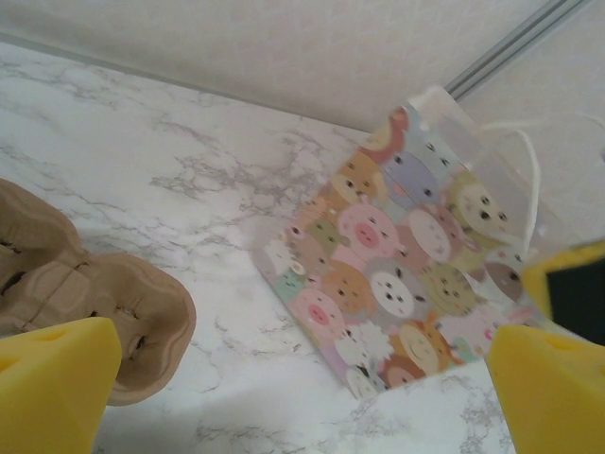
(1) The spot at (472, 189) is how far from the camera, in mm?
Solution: About 269 millimeters
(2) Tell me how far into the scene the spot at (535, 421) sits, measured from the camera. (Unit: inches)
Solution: About 3.0 inches
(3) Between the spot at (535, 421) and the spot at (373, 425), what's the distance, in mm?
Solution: About 443 millimeters
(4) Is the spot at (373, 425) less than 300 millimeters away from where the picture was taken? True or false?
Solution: False
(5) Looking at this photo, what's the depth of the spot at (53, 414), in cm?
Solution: About 7.2 centimeters
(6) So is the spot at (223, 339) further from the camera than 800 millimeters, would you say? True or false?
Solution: False
